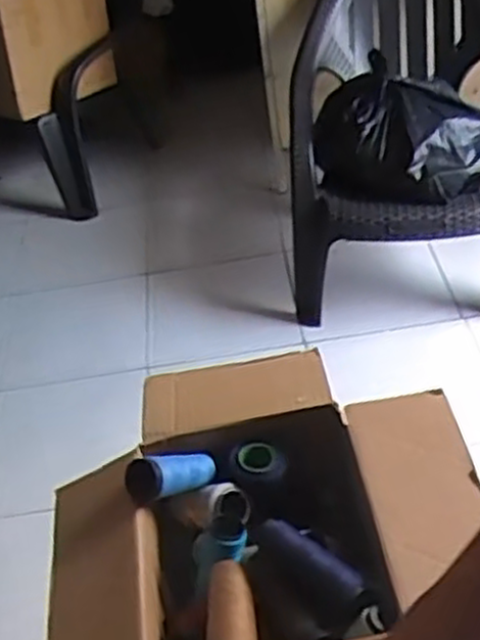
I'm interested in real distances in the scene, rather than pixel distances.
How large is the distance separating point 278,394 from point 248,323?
114.3 centimetres

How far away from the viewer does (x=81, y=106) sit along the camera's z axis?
236.9 centimetres

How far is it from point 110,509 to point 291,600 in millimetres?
206

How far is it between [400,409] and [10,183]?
1.990 m

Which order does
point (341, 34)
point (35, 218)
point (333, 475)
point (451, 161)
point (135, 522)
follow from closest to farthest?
point (135, 522)
point (333, 475)
point (451, 161)
point (341, 34)
point (35, 218)

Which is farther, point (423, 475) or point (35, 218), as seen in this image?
point (35, 218)

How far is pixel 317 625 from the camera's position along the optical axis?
0.707 meters

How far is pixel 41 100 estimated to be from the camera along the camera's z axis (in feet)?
7.346

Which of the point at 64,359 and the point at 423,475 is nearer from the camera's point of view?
the point at 423,475

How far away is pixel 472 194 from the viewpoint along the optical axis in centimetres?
175.8

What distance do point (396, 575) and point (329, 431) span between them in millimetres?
188

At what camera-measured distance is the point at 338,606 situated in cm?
70.6

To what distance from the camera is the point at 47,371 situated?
1.893 m

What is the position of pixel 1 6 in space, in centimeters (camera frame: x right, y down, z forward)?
(-58.5, -76.7, 201.0)

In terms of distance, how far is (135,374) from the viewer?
6.215 feet

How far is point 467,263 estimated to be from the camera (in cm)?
204.8

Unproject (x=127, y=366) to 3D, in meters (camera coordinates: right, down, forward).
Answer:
(-0.268, 0.111, 1.908)

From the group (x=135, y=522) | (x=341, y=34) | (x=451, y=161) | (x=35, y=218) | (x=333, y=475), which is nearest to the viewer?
(x=135, y=522)

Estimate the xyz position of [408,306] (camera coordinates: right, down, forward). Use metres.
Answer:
(0.428, -0.034, 2.031)

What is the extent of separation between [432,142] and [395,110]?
0.348 feet

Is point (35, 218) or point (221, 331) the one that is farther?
point (35, 218)

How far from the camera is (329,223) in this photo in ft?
5.954

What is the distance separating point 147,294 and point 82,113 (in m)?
0.640
